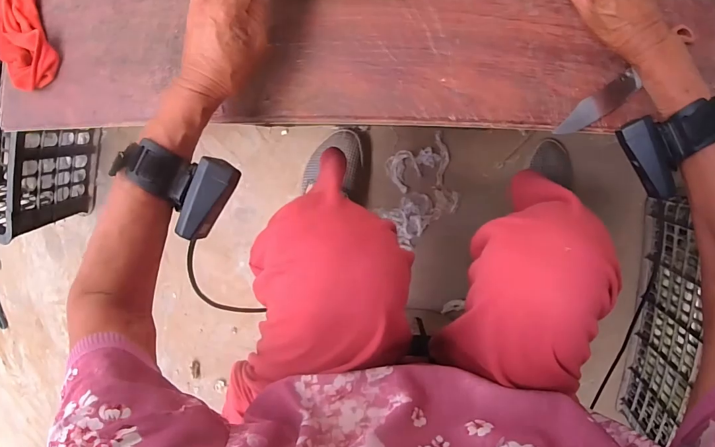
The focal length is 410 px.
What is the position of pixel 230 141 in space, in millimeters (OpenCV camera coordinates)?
(-225, -140, 683)

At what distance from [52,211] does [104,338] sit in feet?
1.914

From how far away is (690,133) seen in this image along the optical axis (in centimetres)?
22.3

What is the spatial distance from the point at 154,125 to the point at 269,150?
393mm

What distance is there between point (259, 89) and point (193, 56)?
3.41 inches

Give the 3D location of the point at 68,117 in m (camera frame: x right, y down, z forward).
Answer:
(-0.370, -0.118, 0.406)

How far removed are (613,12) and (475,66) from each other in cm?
13.6

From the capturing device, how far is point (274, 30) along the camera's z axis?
0.361 meters

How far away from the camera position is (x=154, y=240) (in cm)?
30.3

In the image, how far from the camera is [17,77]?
374 millimetres

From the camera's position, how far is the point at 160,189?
0.975 feet

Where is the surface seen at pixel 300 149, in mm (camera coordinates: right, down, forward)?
(-97, -122, 668)

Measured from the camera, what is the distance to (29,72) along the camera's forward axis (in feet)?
1.204

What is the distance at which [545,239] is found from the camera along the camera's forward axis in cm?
22.3

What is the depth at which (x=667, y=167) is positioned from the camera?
10.08 inches

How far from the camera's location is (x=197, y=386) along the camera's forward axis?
0.805m

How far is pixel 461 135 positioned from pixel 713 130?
16.93 inches
